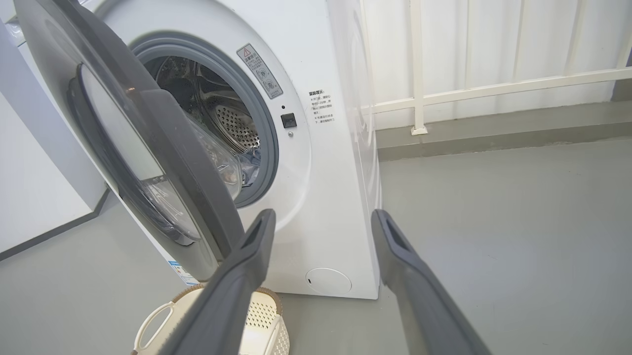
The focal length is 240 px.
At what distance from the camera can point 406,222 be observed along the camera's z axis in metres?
0.742

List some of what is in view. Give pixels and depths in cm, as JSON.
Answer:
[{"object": "machine", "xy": [326, 173], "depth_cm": 38.3}, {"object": "white railing", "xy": [493, 88], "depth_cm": 94.1}]

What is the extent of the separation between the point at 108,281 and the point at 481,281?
118.3 cm

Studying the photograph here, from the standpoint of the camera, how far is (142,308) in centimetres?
69.3

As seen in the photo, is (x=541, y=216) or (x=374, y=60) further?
(x=374, y=60)

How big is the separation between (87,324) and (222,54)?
90.7 cm

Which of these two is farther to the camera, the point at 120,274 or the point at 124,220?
the point at 124,220

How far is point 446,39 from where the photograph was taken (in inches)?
36.50

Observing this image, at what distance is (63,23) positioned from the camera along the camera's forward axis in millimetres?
156

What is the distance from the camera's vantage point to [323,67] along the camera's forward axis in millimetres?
305

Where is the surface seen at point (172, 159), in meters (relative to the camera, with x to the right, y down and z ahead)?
(-0.115, -0.015, 0.188)

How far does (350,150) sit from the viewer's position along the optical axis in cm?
35.5

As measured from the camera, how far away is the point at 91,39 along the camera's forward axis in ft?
0.528

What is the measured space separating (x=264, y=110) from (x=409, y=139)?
2.773 feet

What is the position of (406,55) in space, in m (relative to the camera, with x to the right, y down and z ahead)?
(0.365, -0.500, 0.976)

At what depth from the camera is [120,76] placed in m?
0.167

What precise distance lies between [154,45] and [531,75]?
126.6 cm
